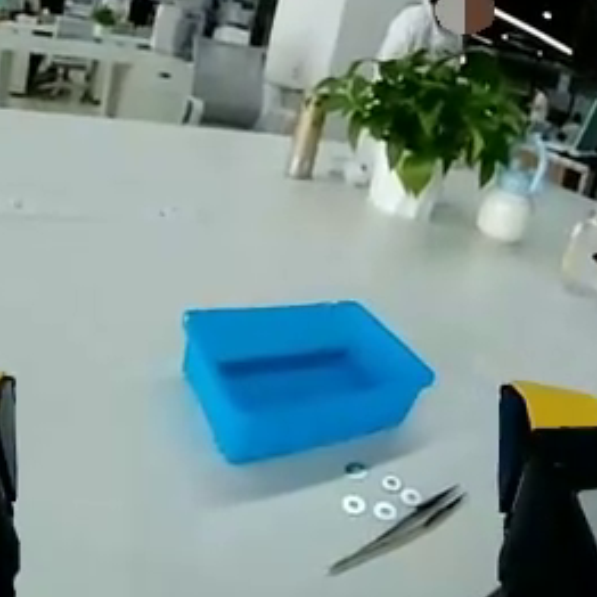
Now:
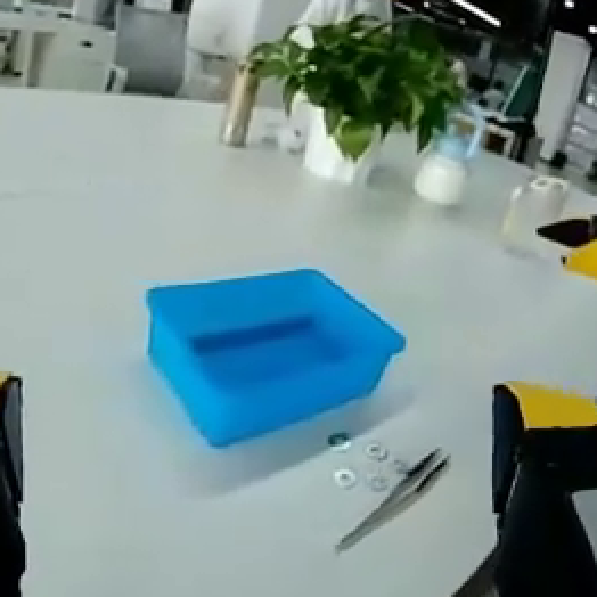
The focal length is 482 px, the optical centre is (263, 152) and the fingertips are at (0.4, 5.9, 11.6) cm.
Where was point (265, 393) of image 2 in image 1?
[288, 417]
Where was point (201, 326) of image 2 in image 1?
[233, 351]
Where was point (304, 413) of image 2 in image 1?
[325, 439]
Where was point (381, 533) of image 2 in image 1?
[381, 561]
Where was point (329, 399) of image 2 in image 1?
[353, 428]
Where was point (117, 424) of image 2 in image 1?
[142, 436]
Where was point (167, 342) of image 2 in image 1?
[197, 363]
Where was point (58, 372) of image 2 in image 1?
[92, 384]
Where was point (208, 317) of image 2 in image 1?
[241, 342]
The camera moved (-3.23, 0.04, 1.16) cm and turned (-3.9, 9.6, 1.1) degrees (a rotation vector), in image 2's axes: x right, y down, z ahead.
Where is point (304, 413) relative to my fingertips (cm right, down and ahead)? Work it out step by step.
Match in image 1: (325, 439)
Lens distortion: too large to triangulate
Depth by eye ≈ 30.2 cm
Right of the camera ≈ 2.8 cm
Down from the camera ≈ 18.3 cm
Offset = (right, down, depth) − fingertips = (2.8, 18.3, 30.2) − (0.4, 5.9, 11.6) = (2.4, 12.4, 18.6) cm
Between the fingers? no
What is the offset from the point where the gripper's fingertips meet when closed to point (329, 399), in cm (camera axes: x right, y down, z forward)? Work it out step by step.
Match in image 1: (353, 428)
Lens distortion: too large to triangulate
Depth by eye ≈ 31.4 cm
Right of the camera ≈ 4.7 cm
Down from the camera ≈ 17.9 cm
Offset = (right, down, depth) − fingertips = (4.7, 17.9, 31.4) − (0.4, 5.9, 11.6) = (4.3, 12.0, 19.8) cm
Between the fingers? no
